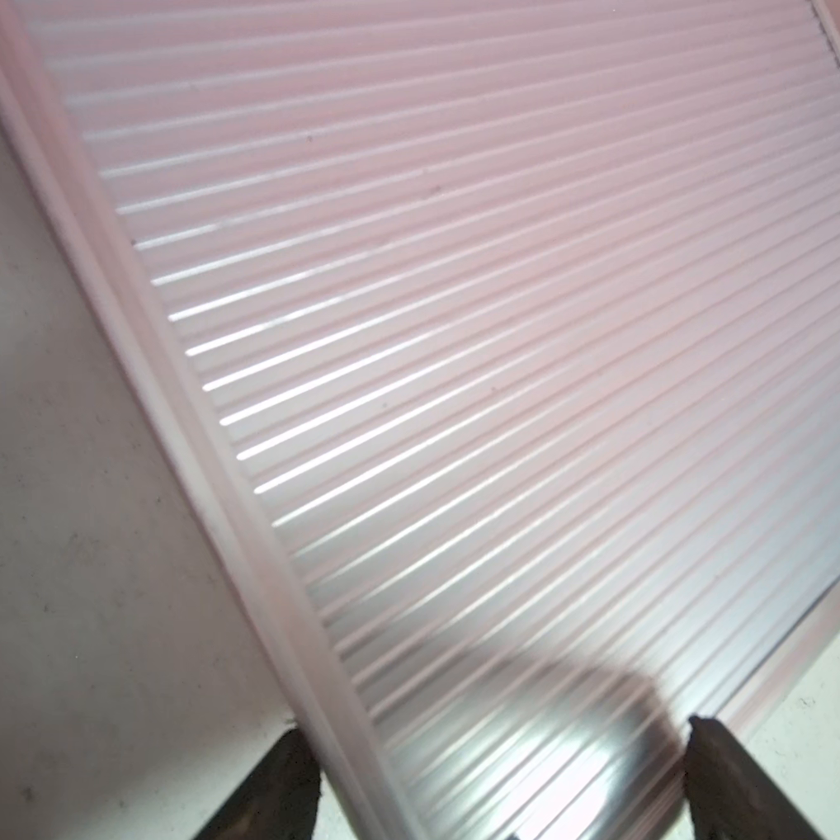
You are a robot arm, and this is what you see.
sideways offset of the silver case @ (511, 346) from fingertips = Right 3 mm
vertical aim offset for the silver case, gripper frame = Up 60 mm
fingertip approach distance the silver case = 27 mm
